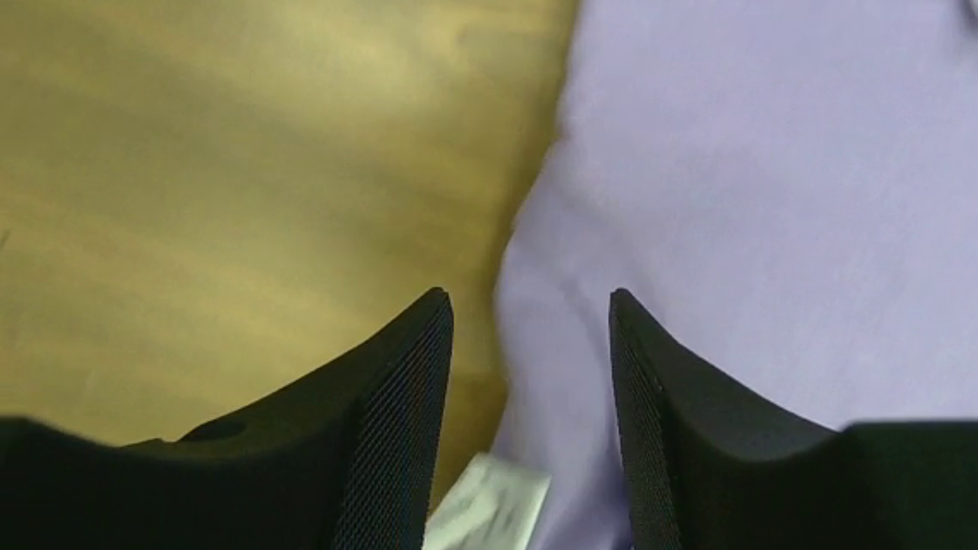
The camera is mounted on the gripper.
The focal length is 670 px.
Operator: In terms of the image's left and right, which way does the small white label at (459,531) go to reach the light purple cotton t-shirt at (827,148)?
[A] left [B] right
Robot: B
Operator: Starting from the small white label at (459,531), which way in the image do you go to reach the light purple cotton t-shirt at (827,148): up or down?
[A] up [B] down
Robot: A
